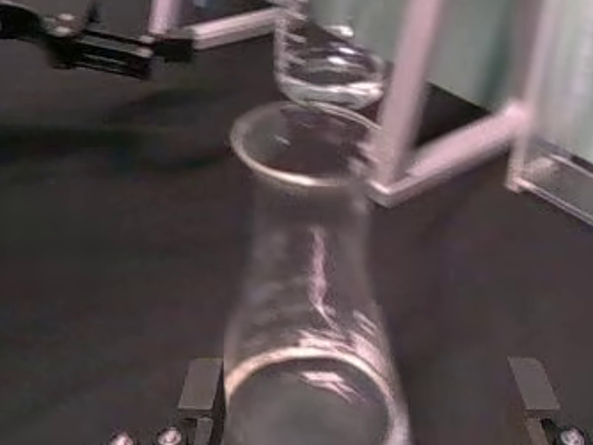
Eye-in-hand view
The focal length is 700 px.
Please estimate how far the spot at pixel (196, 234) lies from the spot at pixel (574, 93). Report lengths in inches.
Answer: about 9.5 inches
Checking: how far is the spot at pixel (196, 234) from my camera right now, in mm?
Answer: about 399 millimeters
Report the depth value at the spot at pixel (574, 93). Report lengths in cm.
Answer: about 41.0 centimeters
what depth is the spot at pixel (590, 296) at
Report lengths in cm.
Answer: about 36.2 centimeters
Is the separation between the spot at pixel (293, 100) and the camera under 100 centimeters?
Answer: yes
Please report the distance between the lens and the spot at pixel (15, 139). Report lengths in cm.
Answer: about 48.1 centimeters
